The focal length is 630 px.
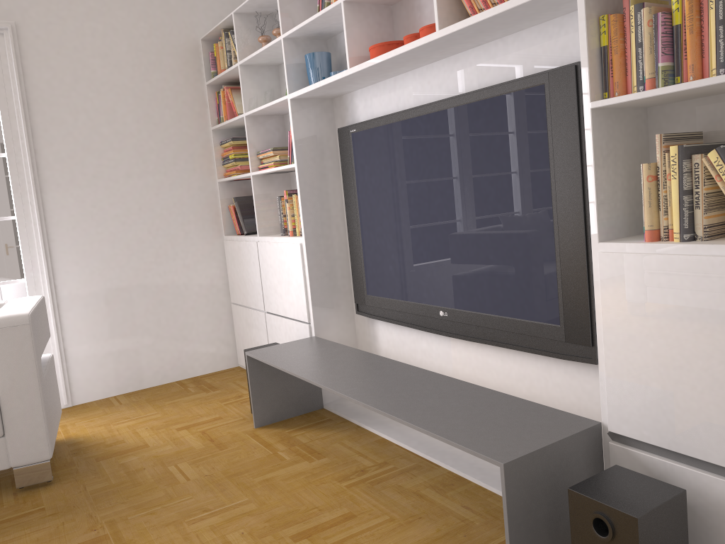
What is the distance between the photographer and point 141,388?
14.7ft

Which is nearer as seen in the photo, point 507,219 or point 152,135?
point 507,219

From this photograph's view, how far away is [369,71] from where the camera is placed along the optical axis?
296cm

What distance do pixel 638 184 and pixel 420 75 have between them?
130 cm

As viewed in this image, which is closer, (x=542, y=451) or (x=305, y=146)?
(x=542, y=451)

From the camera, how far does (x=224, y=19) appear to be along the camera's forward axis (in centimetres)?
418

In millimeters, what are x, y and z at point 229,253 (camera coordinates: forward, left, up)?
(4692, 998, 37)

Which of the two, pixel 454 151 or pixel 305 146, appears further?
pixel 305 146

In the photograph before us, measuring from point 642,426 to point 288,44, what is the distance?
270cm

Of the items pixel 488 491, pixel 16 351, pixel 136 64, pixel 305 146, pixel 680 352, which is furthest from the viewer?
pixel 136 64

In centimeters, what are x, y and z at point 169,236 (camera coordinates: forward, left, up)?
(456, 140, 16)

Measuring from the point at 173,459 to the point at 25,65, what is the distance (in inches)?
106

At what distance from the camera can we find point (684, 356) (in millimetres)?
1729

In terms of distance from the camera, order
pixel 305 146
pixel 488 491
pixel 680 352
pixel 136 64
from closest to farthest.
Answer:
1. pixel 680 352
2. pixel 488 491
3. pixel 305 146
4. pixel 136 64

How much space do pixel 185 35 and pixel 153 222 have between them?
1.38 meters

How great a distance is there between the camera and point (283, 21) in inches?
139

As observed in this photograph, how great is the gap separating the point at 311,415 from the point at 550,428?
187 centimetres

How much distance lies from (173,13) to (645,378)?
4051 mm

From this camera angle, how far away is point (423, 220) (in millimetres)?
2992

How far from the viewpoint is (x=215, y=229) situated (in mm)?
4738

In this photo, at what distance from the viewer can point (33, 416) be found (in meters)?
2.94

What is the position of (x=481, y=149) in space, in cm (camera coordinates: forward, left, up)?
(260, -49, 45)

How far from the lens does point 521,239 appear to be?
8.14ft
